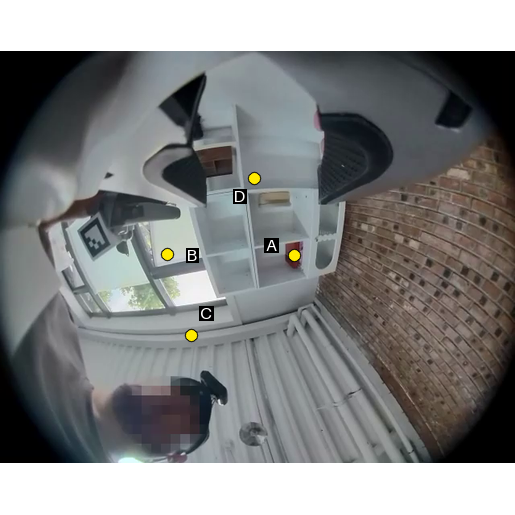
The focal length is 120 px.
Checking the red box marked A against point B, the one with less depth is the red box marked A.
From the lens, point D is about 0.84 m away.
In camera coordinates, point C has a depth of 1.36 m.
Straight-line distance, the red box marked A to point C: 1.65 m.
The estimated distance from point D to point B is 1.26 m.
